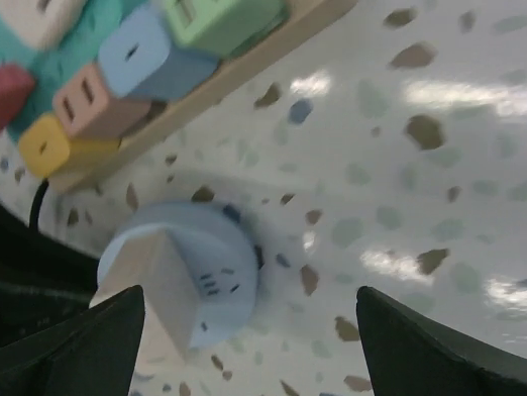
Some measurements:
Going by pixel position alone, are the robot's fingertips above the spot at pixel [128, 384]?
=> yes
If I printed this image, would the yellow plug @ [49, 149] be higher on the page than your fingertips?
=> yes
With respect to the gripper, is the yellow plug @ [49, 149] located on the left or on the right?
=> left
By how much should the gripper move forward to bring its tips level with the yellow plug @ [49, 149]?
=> 11.0 cm
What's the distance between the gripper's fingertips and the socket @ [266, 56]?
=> 14.3 cm
